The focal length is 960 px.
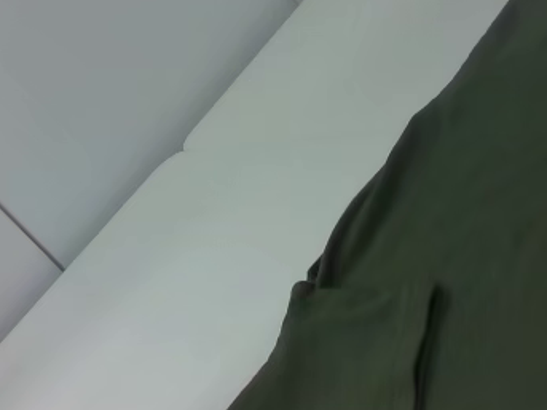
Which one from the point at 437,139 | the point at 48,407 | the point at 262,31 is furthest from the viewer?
the point at 262,31

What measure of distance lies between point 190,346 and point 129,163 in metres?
0.35

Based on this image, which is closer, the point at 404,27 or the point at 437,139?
the point at 437,139

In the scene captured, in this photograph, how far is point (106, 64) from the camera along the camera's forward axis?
925mm

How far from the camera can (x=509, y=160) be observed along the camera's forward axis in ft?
1.80

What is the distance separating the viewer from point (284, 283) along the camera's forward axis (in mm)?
620

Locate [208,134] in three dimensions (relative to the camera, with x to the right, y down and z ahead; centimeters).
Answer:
(-6.2, -6.7, 92.0)

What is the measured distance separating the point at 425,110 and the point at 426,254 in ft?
0.48

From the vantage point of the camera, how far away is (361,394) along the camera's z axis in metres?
0.48

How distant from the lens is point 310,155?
73.4 centimetres

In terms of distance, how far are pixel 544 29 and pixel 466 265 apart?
204mm

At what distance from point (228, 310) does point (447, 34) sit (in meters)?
0.27

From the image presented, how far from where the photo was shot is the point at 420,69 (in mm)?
721

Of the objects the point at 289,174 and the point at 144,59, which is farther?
the point at 144,59

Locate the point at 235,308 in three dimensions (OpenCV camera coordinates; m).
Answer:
(-0.025, 0.068, 0.637)

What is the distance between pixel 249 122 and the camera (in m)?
0.87

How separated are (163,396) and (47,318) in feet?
0.85

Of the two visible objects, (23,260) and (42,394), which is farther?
(23,260)

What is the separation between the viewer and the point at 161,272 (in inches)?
29.77

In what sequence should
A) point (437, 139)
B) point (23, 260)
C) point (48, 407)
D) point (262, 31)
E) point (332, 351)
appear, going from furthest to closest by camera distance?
1. point (262, 31)
2. point (23, 260)
3. point (48, 407)
4. point (437, 139)
5. point (332, 351)

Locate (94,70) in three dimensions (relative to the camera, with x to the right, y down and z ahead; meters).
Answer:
(-0.172, -0.129, 0.919)

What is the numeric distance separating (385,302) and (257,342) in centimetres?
10.3

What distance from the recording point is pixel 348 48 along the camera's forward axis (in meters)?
0.84
